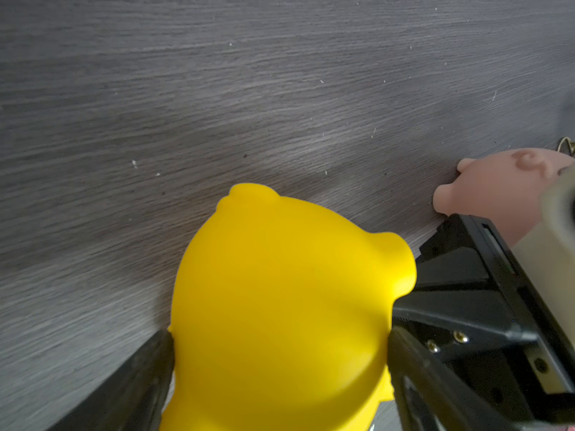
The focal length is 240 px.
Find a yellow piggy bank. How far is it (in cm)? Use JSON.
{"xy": [289, 283], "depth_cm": 8.4}
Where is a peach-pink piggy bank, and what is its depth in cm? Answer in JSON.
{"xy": [500, 184], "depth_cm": 19.9}
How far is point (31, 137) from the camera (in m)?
0.11
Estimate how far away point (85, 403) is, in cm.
6.1
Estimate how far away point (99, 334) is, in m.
0.13
